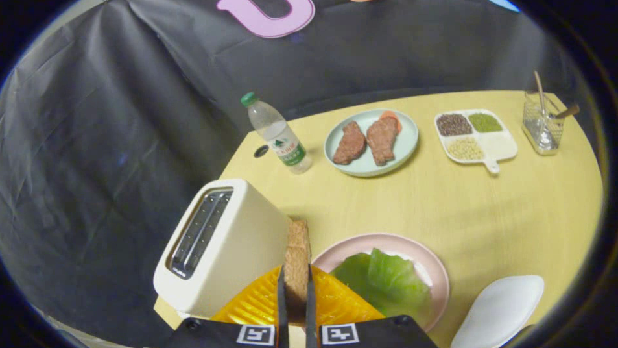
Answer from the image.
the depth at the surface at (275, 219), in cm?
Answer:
Roughly 28.9 cm.
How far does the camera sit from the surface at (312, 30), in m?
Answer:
Roughly 0.447 m.
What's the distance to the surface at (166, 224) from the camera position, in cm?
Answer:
Roughly 61.0 cm.
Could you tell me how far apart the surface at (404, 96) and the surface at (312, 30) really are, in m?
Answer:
Roughly 0.338 m.
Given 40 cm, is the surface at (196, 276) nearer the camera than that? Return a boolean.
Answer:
True
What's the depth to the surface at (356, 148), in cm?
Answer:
Roughly 42.5 cm.
